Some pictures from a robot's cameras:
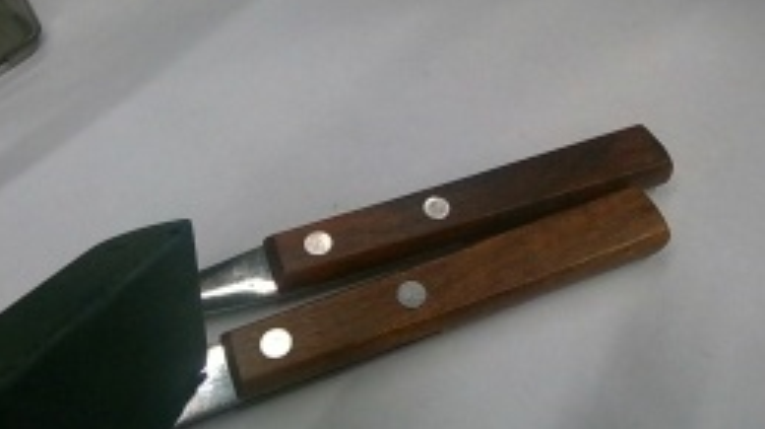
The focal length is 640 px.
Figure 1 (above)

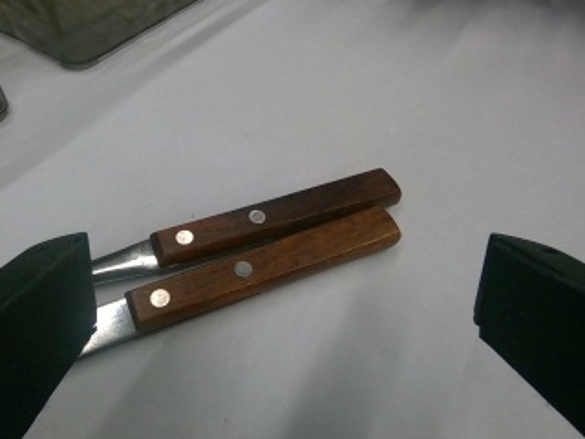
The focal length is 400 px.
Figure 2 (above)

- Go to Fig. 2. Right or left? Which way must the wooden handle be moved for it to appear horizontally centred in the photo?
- Right.
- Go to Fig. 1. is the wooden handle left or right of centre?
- Right.
